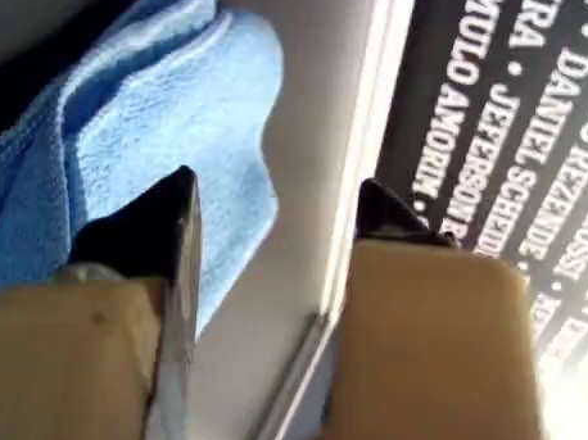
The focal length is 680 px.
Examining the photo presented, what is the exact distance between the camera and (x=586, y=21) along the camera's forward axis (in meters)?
0.529

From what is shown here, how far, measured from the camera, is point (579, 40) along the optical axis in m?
0.543

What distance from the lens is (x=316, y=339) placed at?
2.699 ft

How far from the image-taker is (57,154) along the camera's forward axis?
5.63 inches
